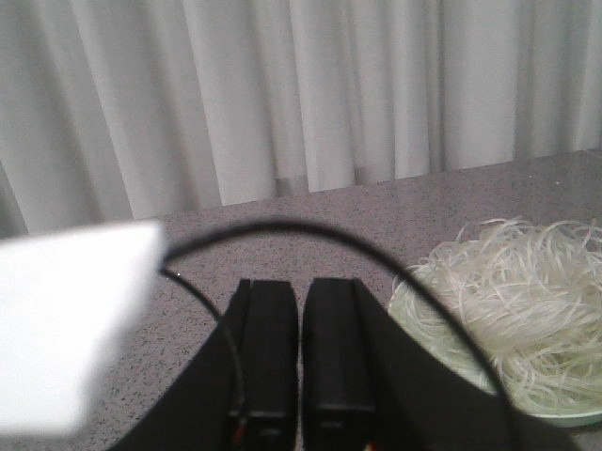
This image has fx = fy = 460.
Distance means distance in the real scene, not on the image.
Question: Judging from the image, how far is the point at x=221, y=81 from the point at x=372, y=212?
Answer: Somewhere around 26.2 cm.

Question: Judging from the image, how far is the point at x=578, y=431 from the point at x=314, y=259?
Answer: Somewhere around 28.5 cm.

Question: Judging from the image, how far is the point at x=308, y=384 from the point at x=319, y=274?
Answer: Somewhere around 39.8 cm.

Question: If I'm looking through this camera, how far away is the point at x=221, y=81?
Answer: The depth is 60.6 cm.

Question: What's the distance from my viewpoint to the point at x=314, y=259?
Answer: About 50.7 cm from the camera.

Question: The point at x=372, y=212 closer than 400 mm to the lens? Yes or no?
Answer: no

